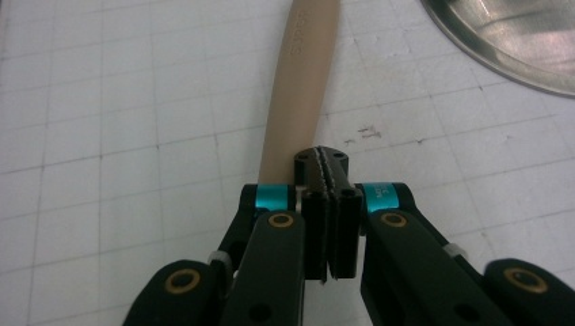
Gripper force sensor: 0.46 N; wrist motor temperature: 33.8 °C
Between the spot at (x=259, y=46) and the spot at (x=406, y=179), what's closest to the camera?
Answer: spot at (x=406, y=179)
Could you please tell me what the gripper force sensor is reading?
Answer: The gripper force sensor is reading 0.46 N.
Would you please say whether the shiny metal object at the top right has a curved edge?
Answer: Yes, its edge is curved.
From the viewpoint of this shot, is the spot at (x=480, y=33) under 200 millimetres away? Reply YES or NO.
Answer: YES
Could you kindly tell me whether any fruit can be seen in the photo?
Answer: No, there isn't any.
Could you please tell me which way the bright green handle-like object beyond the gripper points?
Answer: The handle-like object is actually beige rather than bright green, and it points toward the top of the photo.
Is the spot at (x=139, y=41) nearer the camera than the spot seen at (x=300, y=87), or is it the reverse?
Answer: spot seen at (x=300, y=87)
